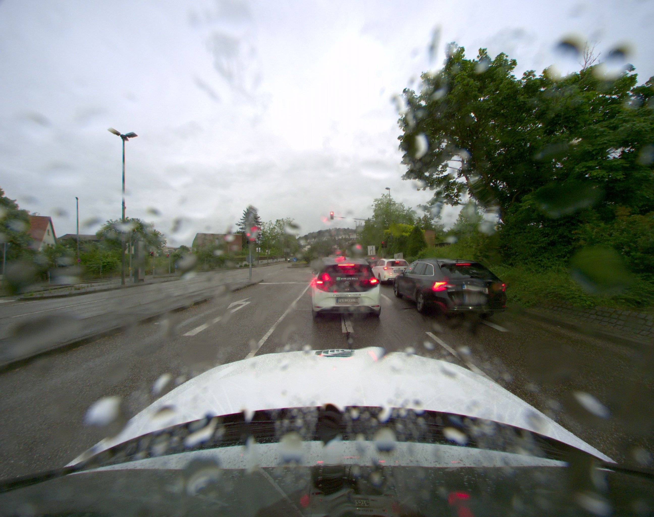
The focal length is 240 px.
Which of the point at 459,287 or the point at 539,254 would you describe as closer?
the point at 459,287

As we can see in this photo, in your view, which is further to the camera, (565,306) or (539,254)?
(539,254)

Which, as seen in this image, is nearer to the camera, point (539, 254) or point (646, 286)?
point (646, 286)

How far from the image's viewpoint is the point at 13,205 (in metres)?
28.5

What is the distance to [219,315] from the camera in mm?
6596

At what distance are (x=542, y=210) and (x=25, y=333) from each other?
49.1 feet

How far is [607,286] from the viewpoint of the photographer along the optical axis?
572 cm

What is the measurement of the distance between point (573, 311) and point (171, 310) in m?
10.5

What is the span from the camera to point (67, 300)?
408 inches

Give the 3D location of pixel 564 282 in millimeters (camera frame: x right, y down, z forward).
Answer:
(6263, 667, 6570)

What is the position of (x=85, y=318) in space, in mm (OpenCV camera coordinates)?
(-5989, 1484, 5950)

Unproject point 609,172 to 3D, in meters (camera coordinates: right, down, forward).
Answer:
(7.52, -2.25, 6.61)

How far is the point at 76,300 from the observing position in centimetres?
1028

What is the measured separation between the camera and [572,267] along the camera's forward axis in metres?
7.69

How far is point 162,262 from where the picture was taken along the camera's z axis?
139ft

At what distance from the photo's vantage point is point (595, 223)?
22.9ft

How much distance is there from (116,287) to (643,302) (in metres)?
21.9

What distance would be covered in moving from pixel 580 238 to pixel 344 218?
76.3 ft

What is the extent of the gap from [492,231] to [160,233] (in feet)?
277

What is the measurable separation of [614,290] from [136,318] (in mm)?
11404

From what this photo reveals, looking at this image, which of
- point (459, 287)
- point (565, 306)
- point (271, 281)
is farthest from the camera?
point (271, 281)

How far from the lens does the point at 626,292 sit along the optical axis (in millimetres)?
5510

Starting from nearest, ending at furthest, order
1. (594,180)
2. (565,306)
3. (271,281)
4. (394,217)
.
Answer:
(565,306)
(594,180)
(271,281)
(394,217)
